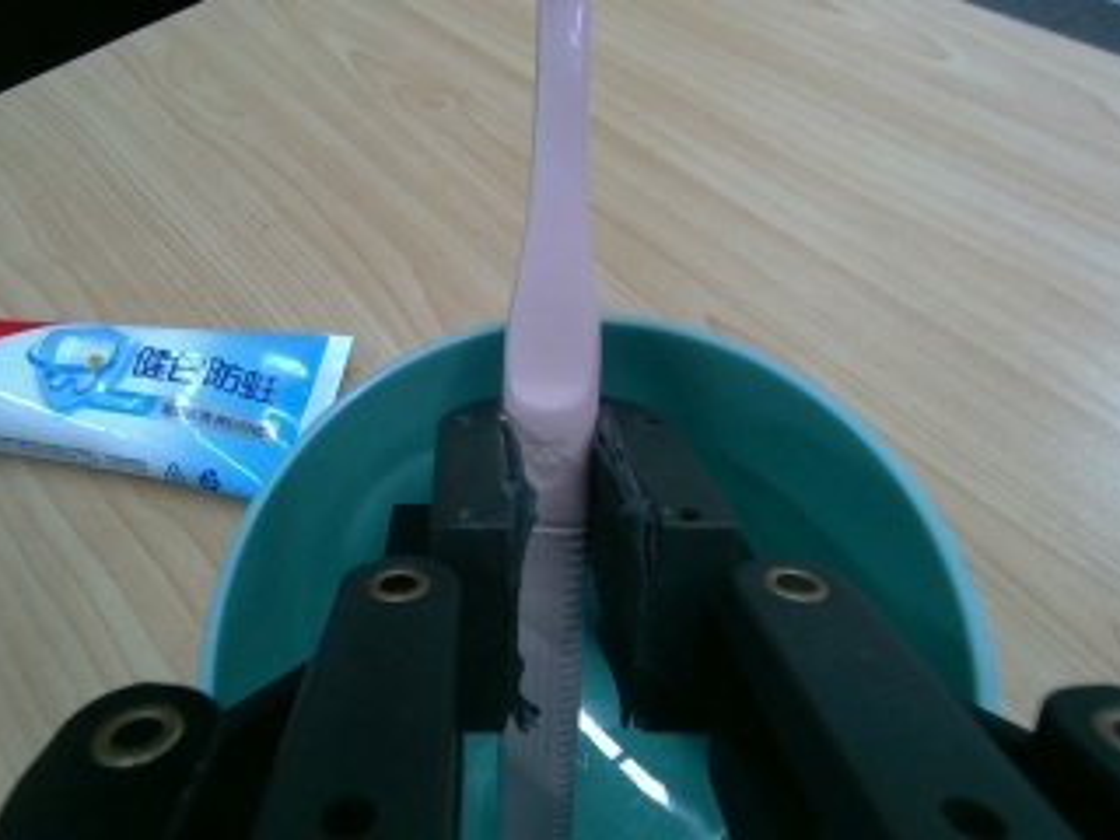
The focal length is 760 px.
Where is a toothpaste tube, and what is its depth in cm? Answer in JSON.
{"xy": [169, 404], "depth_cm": 21.3}
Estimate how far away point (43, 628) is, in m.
0.200
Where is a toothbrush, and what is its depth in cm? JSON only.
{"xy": [551, 337], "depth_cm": 9.7}
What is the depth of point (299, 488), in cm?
10.5
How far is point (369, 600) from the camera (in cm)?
6.8
